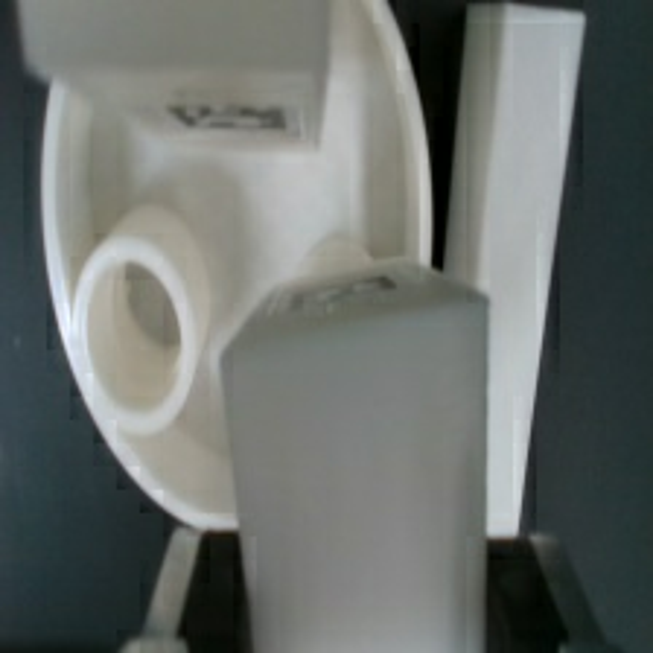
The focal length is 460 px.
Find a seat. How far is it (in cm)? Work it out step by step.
Position in the image: (526, 176)
Endpoints: (443, 263), (550, 275)
Apparent size = √((550 − 443)² + (275 − 263)²) = 108 px
Real size ≈ 3.1 cm
Distance from the camera = focal length × real size ÷ apparent size = 460 × 3.1 ÷ 108 = 13.2 cm
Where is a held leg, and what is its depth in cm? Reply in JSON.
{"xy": [365, 438], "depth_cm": 7.2}
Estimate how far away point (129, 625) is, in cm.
18.1
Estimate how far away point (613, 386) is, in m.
0.17
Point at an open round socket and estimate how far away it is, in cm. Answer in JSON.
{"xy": [141, 316], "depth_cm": 15.2}
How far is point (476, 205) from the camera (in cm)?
12.5
